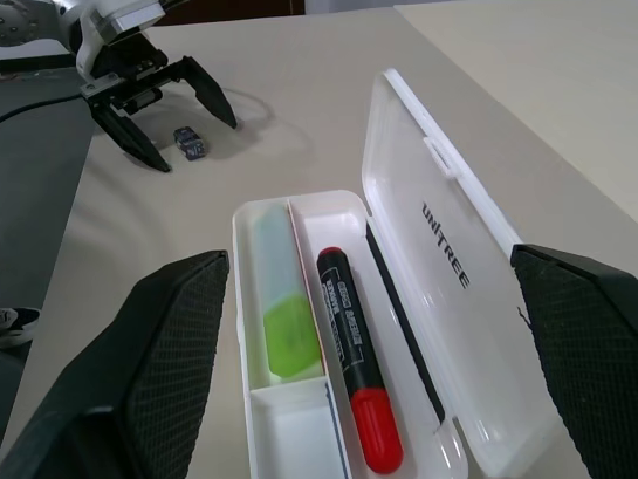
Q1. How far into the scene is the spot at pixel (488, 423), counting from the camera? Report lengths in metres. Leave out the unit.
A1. 0.193

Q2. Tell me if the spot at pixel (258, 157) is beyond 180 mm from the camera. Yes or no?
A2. yes

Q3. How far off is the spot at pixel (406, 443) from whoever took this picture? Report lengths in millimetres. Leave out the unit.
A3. 195

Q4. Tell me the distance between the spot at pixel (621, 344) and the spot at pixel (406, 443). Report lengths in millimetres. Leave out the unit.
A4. 149

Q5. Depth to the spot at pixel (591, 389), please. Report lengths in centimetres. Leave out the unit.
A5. 7.1

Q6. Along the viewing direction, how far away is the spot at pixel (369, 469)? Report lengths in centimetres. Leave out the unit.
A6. 19.0

